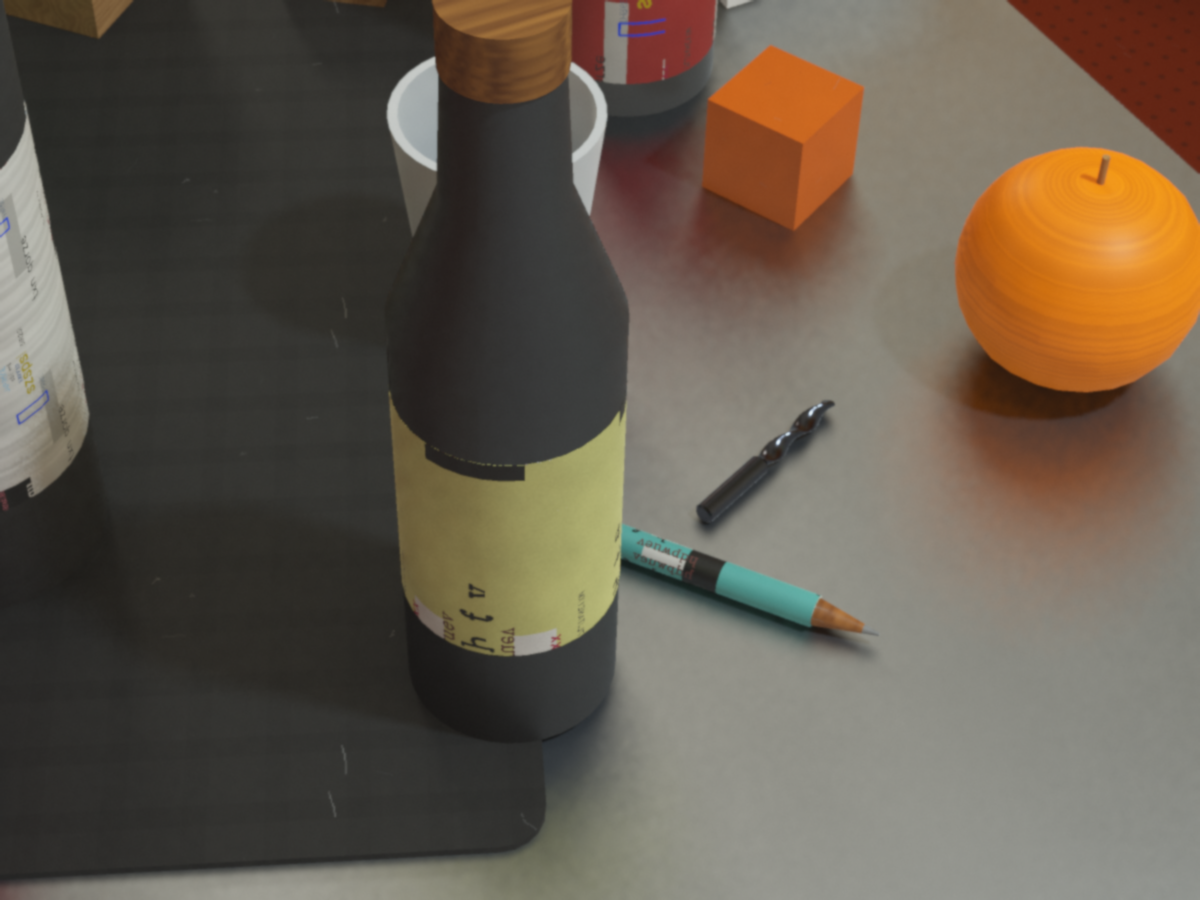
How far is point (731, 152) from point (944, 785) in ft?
0.834

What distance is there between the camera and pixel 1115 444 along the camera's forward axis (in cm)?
72.0

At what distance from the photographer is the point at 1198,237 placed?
702mm

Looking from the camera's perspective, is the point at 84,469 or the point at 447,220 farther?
the point at 84,469

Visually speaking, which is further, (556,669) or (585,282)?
(556,669)

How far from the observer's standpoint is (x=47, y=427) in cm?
63.0

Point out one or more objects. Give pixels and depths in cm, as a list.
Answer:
- pen (735,582): 66.7 cm
- cube (781,136): 76.3 cm

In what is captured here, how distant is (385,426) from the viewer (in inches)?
28.18

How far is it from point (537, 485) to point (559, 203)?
0.077 m

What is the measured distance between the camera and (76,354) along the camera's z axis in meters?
0.644

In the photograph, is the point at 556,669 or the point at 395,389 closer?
the point at 395,389

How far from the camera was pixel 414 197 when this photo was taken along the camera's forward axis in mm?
688

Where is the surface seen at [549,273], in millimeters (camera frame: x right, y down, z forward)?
(-12, -41, 521)

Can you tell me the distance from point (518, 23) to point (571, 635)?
190mm

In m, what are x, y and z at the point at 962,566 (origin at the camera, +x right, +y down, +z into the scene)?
(0.110, 0.035, 0.684)

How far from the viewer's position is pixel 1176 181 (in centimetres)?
80.9

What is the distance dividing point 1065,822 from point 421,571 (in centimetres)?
19.1

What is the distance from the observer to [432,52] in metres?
0.848
